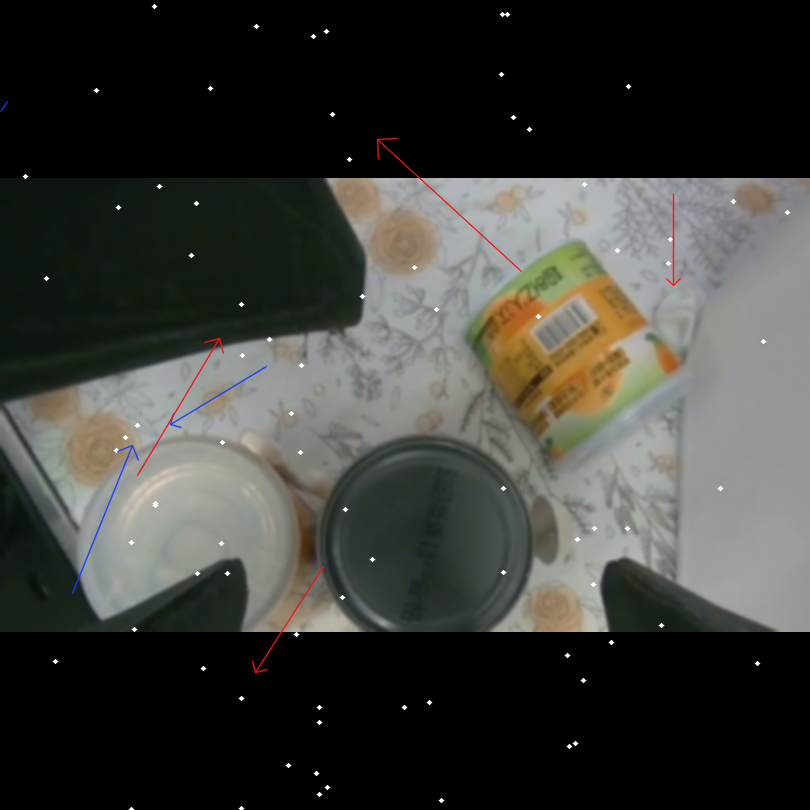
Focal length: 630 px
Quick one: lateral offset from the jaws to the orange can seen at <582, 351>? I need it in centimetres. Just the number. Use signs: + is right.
6.7
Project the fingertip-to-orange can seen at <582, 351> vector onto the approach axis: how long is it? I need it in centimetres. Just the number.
14.0
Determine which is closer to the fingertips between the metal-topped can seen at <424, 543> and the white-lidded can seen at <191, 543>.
metal-topped can
